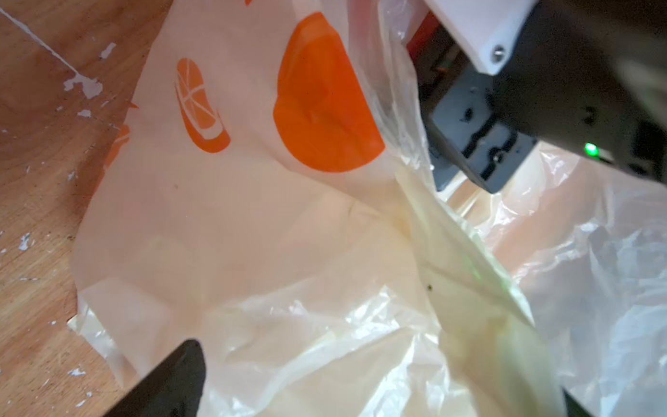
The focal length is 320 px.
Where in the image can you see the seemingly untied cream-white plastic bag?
(277, 244)

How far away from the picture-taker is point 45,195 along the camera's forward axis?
7.04 inches

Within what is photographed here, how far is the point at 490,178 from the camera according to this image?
0.144 m

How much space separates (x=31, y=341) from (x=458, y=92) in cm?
24.8

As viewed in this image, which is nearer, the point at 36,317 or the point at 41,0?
the point at 41,0

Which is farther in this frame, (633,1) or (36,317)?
(36,317)

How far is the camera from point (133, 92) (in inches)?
7.18

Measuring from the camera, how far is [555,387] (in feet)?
0.232

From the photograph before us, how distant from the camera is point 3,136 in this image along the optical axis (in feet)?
0.552

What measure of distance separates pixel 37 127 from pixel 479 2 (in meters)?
0.215

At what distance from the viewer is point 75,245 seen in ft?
0.610

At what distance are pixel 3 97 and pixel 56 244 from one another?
75 millimetres

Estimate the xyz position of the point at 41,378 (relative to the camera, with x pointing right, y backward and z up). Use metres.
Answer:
(-0.160, -0.195, -0.086)

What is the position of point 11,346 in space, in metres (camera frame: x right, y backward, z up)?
(-0.170, -0.187, -0.067)

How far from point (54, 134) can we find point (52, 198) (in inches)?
1.27

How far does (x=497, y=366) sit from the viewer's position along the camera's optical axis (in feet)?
0.248

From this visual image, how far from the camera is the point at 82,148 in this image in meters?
0.181

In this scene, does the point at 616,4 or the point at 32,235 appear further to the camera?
the point at 32,235
